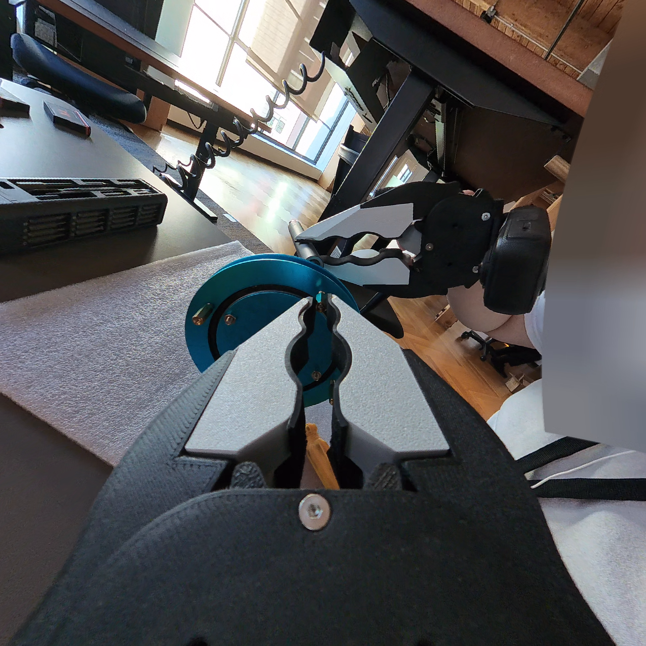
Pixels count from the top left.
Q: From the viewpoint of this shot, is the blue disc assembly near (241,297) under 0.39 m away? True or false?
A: true
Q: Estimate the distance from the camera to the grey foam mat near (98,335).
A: 0.187 m
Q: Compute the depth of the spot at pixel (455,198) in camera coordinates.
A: 0.198 m
